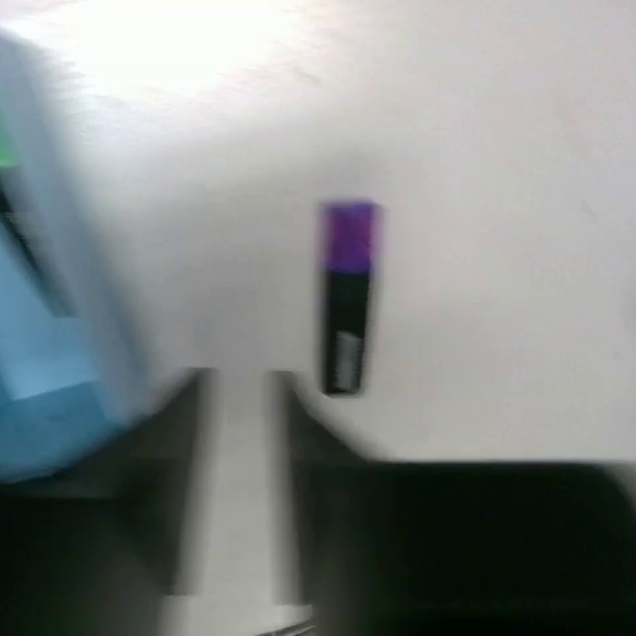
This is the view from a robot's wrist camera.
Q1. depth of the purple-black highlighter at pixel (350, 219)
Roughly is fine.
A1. It's 24 cm away.

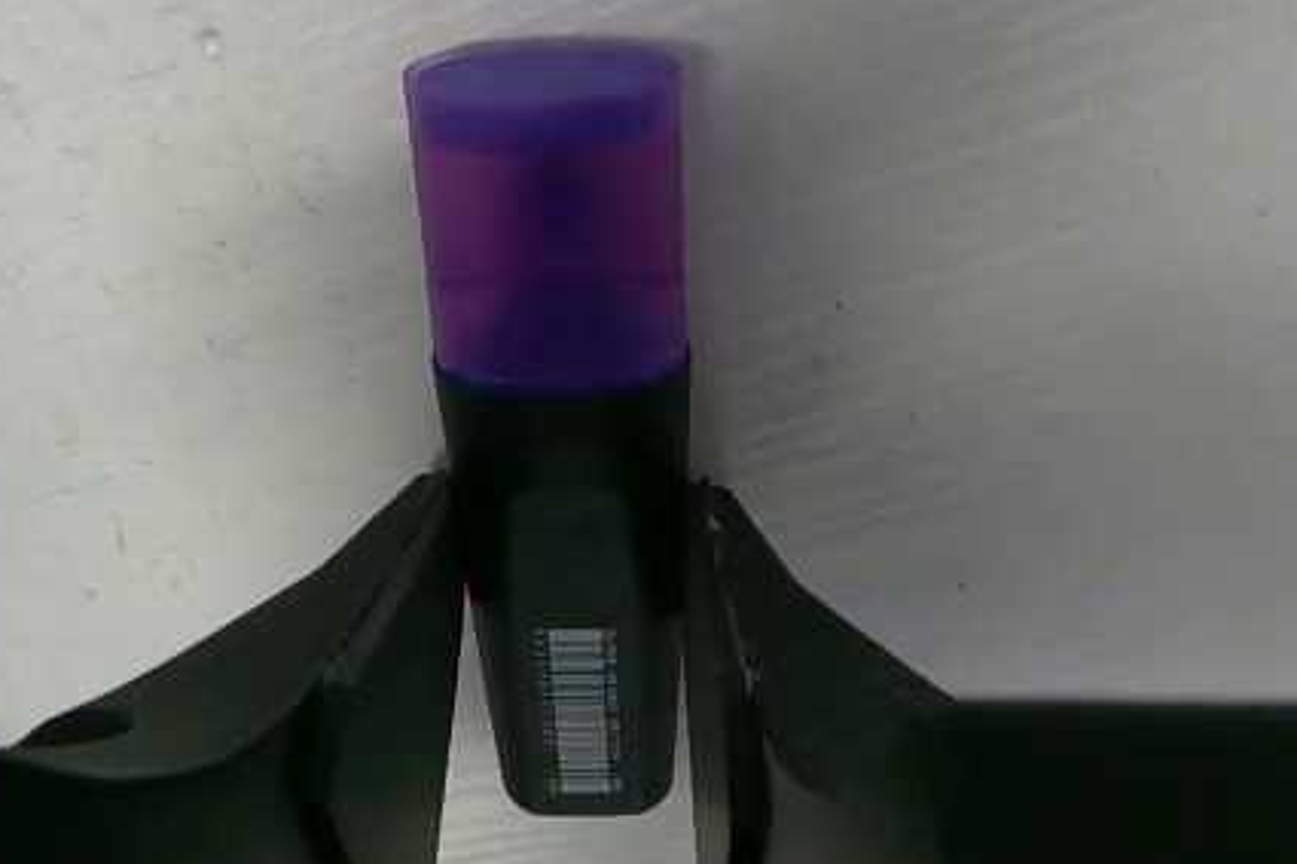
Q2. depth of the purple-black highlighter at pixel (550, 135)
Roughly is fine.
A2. It's 11 cm away.

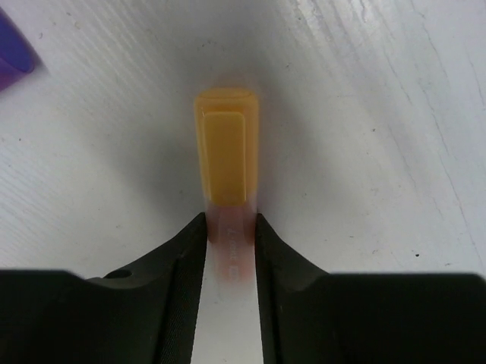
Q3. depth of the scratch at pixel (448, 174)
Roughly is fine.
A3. It's 13 cm away.

